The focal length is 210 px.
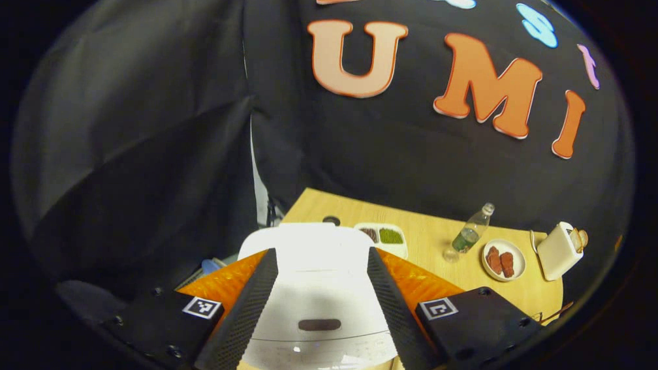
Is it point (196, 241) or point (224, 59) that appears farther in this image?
point (196, 241)

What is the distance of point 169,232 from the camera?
566 millimetres

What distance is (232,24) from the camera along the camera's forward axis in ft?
1.656

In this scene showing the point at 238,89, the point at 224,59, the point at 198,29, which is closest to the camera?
the point at 198,29

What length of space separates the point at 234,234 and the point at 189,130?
29.95 inches

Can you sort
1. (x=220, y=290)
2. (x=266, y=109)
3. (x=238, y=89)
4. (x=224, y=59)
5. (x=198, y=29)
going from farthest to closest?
(x=266, y=109), (x=238, y=89), (x=224, y=59), (x=198, y=29), (x=220, y=290)

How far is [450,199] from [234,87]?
949 millimetres

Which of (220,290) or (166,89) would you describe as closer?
(220,290)

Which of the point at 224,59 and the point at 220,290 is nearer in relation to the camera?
the point at 220,290

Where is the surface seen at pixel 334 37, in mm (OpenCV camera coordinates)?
(24, -552, 528)

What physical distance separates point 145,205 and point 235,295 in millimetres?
600

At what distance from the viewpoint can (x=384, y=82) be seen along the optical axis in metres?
0.554

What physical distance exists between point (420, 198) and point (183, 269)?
3.496 ft

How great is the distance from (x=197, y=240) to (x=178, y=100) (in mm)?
657

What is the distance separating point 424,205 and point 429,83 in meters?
0.485

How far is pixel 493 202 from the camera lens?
0.588m

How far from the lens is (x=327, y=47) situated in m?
0.561

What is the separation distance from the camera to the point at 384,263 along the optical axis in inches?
5.03

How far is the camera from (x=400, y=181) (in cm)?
71.2

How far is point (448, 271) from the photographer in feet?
1.518

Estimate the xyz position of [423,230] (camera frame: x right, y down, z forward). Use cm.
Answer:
(30.8, 17.4, 62.1)

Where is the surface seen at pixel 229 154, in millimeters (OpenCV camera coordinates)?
(-420, -139, 800)

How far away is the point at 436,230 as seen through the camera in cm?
62.3
